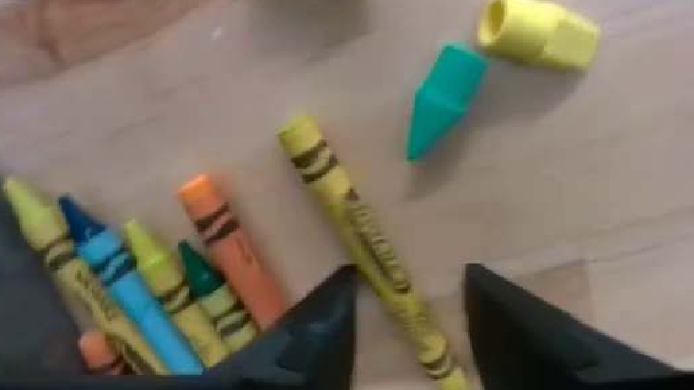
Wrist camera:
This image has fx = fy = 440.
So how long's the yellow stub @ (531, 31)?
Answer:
2.4cm
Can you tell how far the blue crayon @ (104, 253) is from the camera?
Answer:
10.3cm
